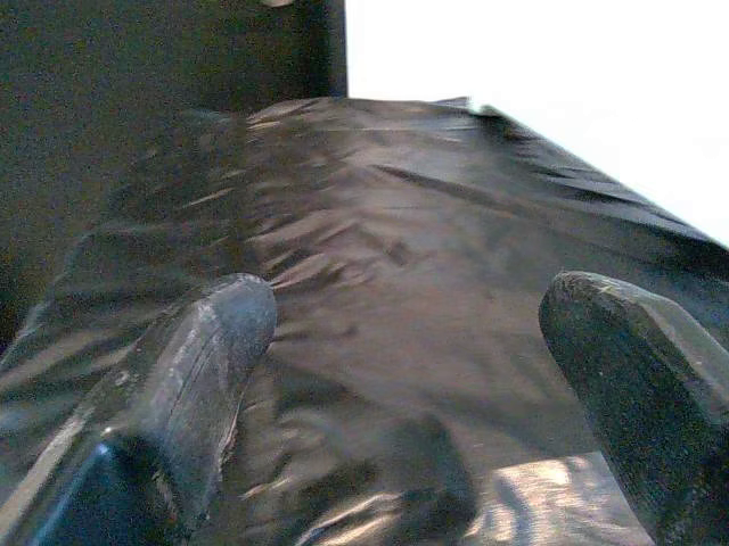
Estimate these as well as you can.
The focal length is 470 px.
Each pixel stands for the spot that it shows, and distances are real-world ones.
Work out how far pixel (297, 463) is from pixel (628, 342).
The 3D distance between pixel (297, 463) and pixel (628, 342) comes to 9.4cm.
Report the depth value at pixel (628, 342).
The range from the camera to pixel (628, 342) is 7.4cm.
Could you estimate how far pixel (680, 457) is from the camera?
From where the picture was taken, pixel (680, 457) is about 6.4cm away.
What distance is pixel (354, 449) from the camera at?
In camera coordinates, pixel (354, 449) has a depth of 13.3cm.
